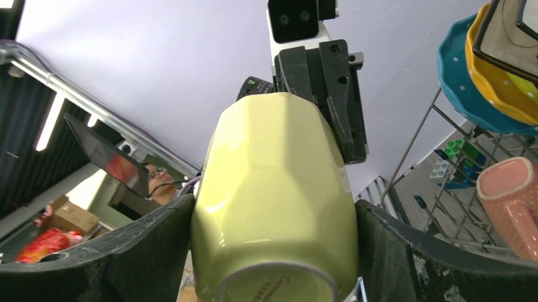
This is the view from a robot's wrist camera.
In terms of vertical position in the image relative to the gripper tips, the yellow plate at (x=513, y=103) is further up.
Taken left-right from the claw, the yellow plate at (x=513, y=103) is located 27.9 cm right.
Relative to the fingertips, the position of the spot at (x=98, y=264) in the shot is lower.
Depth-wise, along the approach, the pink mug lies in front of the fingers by 6.9 cm.
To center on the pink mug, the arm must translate right.
